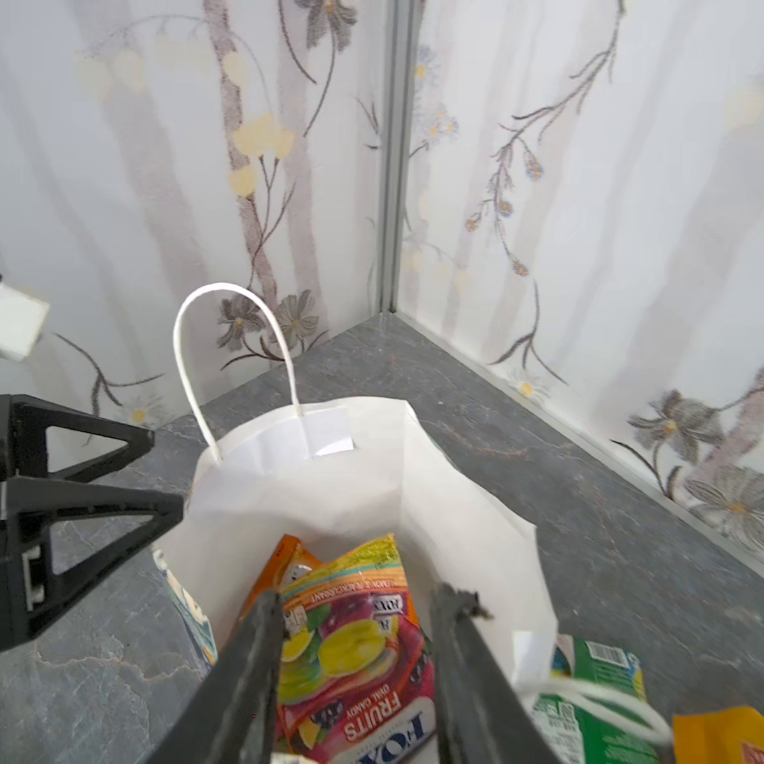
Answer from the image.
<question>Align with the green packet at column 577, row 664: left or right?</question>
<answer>Right</answer>
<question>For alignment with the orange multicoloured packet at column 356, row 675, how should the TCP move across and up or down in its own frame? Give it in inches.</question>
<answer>0.2 inches to the right / 9.8 inches down</answer>
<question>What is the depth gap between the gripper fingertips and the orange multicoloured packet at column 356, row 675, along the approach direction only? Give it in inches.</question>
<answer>About 5.0 inches</answer>
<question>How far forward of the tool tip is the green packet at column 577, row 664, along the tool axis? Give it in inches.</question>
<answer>About 6.9 inches</answer>
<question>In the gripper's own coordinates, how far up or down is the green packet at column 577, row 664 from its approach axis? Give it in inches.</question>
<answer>12.5 inches down</answer>
